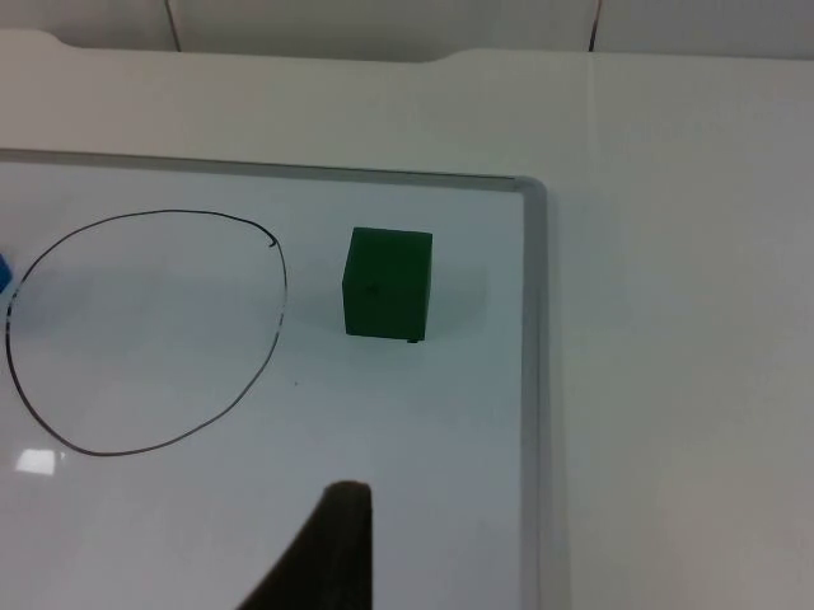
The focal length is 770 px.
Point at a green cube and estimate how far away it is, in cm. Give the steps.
Location: (388, 267)
Endpoints: (381, 336), (391, 230)
Span in the image = sqrt((391 - 381)**2 + (336 - 230)**2) = 106 px
Physical span ~ 6.6 cm
Distance = focal length * physical span / span in the image = 770 * 6.6 / 106 = 47.9 cm
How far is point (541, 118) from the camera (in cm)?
65.1
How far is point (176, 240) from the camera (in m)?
0.549
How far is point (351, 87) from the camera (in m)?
0.687
